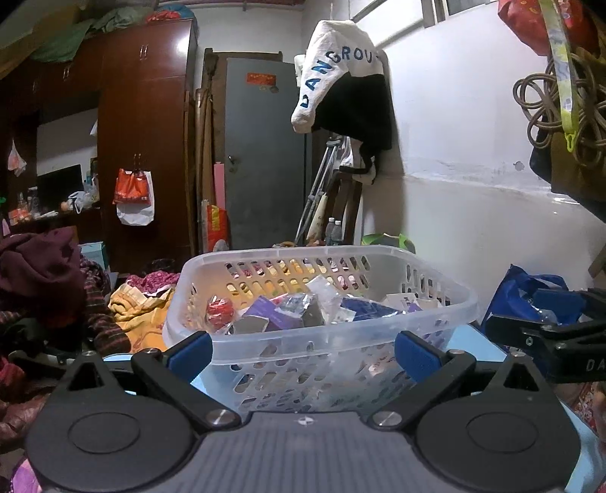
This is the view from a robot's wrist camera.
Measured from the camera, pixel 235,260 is 34.0 cm away.
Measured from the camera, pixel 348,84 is 103.4 cm away.
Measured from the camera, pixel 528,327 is 12.4 cm away.
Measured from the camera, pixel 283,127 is 241.0 cm away.
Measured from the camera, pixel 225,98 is 215.0 cm away.
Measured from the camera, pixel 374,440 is 5.3 cm away.
